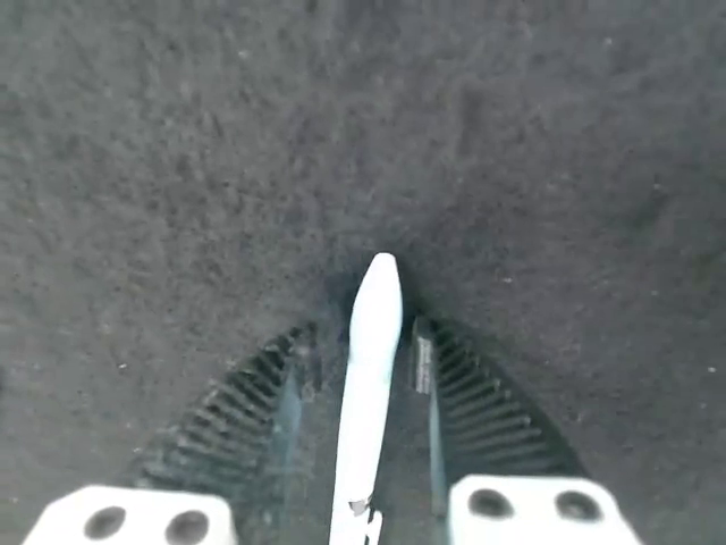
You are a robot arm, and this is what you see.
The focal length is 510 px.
Which is the closer of the two, the spot at pixel (570, 167) or the pen at (369, 376)? spot at pixel (570, 167)
i need the depth for the spot at pixel (422, 319)
Use cm. A rough figure will do. Just the number. 12
Now determine: the spot at pixel (77, 504) or the spot at pixel (321, 81), which is farther from the camera? spot at pixel (321, 81)
how far away is the spot at pixel (608, 477) from the pen at (369, 376)
Use cm. A rough figure will do. Just the number. 8
